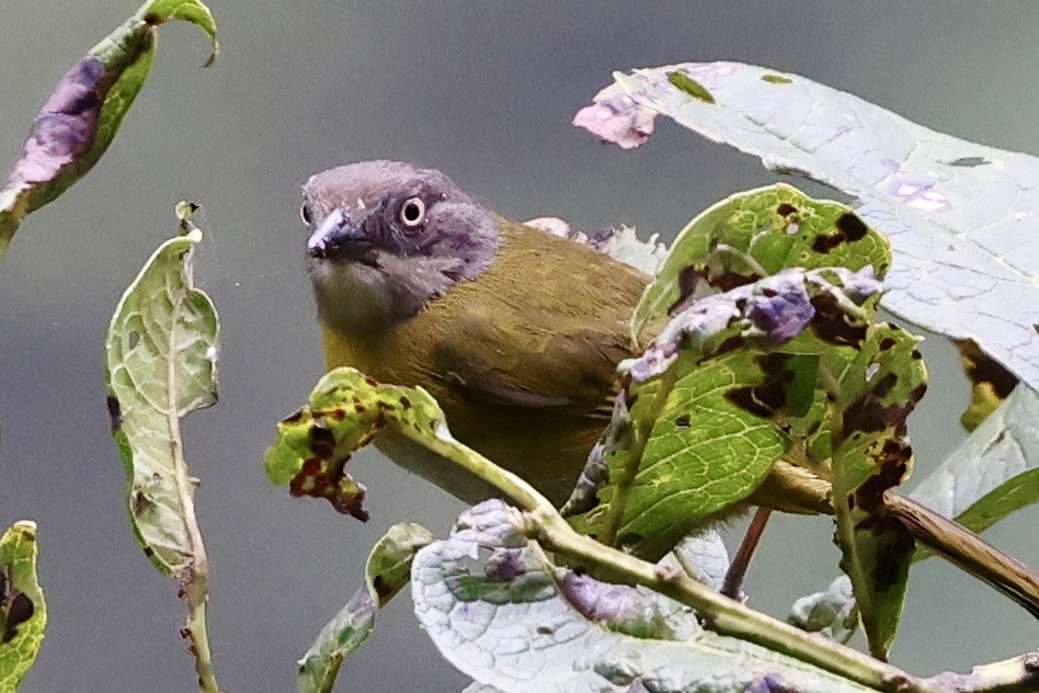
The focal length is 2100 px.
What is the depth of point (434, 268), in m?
0.49
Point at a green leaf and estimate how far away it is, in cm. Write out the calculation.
Position in the image: (161, 396)
Edges: (158, 567), (181, 208)
Size in pixels = sqrt((181 - 158)^2 + (567 - 208)^2) = 360 px
Real size ≈ 5.8 cm
Depth = focal length * real size / size in pixels = 2100 * 5.8 / 360 = 33.8 cm
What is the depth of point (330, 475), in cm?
32.5
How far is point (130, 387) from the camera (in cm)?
33.6
